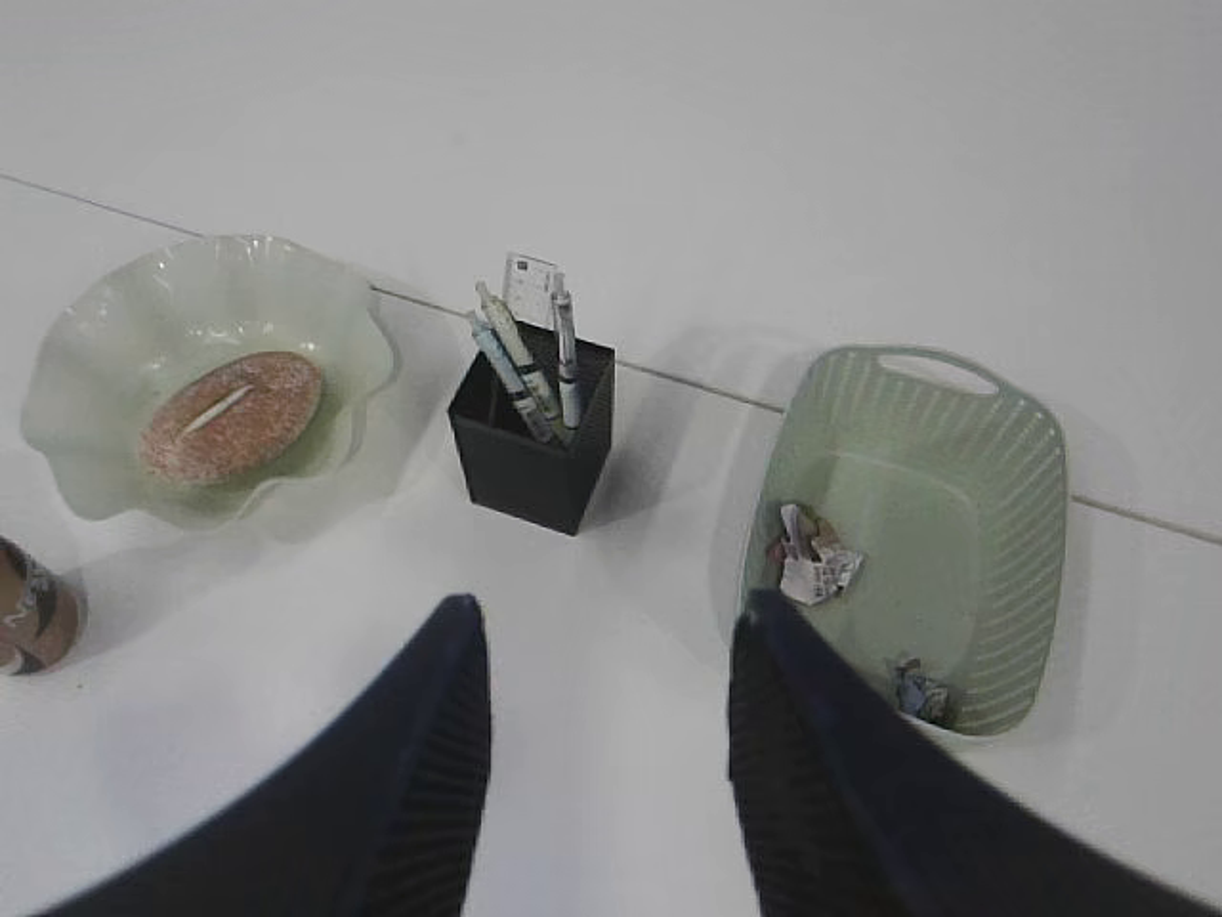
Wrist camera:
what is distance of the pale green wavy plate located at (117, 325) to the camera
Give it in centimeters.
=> 61.8 cm
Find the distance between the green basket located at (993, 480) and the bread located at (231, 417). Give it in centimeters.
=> 45.8 cm
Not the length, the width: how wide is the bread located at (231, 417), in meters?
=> 0.063 m
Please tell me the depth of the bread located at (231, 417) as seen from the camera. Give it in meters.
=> 0.559 m
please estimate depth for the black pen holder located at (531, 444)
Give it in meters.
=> 0.496 m
